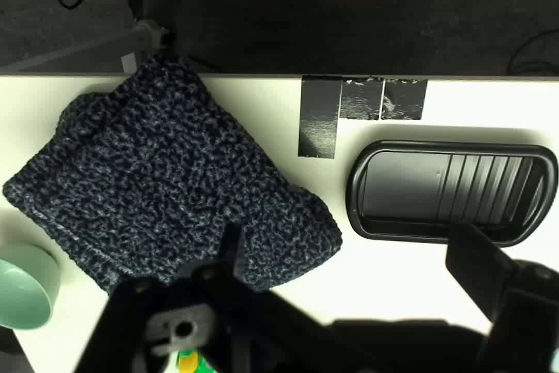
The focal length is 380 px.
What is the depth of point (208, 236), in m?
0.451
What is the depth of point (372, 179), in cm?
52.1
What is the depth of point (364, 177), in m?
0.510
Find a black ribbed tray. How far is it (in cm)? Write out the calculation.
Pixel: (403, 183)
Endpoints: (346, 188), (554, 197)
Size in pixels = √((554 - 346)² + (197 - 188)²) = 208 px
Actual size ≈ 26.0 cm
Distance from the camera = focal length · actual size / size in pixels = 380 · 26.0 / 208 = 47.5 cm
